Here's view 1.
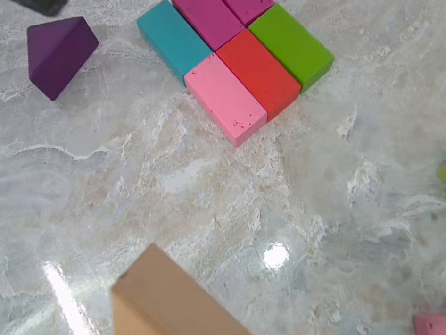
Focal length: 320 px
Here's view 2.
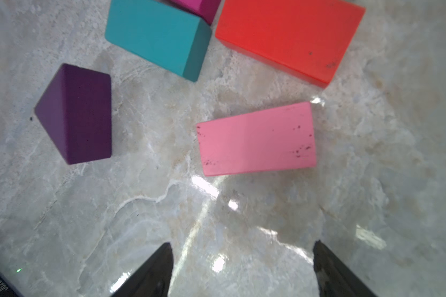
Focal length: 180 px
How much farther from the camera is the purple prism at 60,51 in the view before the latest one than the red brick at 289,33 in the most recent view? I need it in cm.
14.9 cm
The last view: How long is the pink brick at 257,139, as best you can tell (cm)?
6.1 cm
